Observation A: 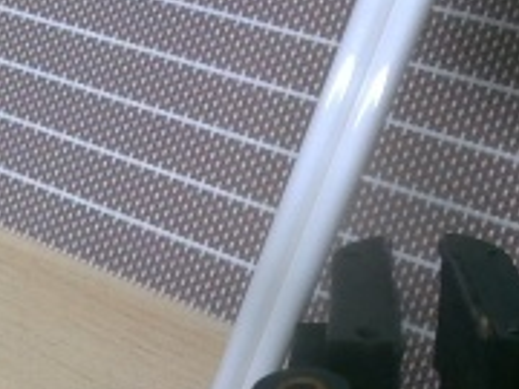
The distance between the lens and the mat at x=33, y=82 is 16.6 centimeters.
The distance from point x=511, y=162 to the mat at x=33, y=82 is 11.6 centimeters.
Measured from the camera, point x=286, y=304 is 8.1 centimeters away.
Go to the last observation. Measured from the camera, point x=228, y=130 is 14.3 centimeters away.
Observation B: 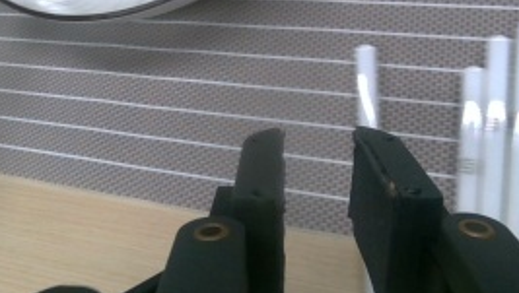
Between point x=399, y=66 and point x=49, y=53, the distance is 15.7 centimeters.
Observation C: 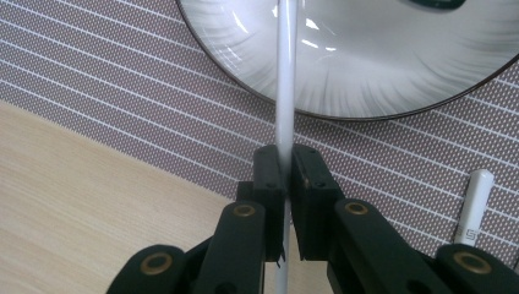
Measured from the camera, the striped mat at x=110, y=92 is 17.0 centimeters away.
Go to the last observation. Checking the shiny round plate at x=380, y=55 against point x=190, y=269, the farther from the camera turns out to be the shiny round plate at x=380, y=55.
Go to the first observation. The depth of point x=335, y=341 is 7.1 centimeters.
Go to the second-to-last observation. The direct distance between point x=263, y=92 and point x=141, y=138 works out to 5.5 centimeters.
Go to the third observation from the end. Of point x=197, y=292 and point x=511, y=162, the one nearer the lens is point x=511, y=162.
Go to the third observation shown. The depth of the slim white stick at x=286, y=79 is 9.0 centimeters.
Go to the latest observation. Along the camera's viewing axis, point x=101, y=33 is 17.0 centimeters out.
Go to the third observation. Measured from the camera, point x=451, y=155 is 14.2 centimeters away.
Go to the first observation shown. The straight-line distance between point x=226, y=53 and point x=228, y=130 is 1.8 centimeters.
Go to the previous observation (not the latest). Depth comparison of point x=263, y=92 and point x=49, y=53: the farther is point x=49, y=53.
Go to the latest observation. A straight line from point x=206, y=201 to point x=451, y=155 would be 14.1 centimeters long.
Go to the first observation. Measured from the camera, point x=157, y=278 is 14.4 centimeters away.
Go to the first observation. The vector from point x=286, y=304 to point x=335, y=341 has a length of 1.2 centimeters.
